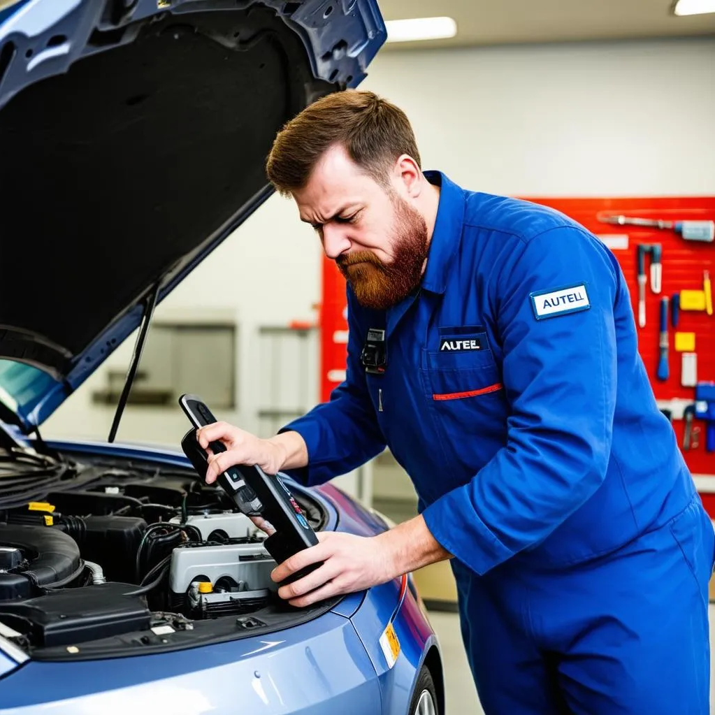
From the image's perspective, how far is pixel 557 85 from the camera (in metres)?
4.18

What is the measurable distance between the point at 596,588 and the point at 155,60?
1.13 meters

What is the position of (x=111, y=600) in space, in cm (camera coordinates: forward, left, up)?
(108, 34, -33)

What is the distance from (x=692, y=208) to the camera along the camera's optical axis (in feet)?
13.5

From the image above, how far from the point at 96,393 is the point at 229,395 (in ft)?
2.87

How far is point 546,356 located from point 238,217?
96cm

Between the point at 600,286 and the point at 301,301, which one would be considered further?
the point at 301,301

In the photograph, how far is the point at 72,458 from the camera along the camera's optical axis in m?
2.23

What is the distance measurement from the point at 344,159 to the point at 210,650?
71 centimetres

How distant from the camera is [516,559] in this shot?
130 cm

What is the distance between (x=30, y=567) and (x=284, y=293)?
3347 mm

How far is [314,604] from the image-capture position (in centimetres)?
118

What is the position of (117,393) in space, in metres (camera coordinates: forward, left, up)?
(4.75, 1.45, -0.21)

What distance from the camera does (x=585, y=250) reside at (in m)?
1.17

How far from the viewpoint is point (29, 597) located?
44.2 inches

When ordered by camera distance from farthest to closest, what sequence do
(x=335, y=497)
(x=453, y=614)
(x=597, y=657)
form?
(x=453, y=614)
(x=335, y=497)
(x=597, y=657)

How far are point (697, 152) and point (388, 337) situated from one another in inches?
134

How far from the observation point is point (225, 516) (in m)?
1.57

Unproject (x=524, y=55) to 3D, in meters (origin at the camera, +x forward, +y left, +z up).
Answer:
(4.20, -0.89, 1.61)

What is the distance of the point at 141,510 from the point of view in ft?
5.58

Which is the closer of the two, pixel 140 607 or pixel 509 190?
pixel 140 607

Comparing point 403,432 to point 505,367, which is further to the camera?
point 403,432

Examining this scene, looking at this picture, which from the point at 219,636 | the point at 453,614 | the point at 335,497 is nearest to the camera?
the point at 219,636
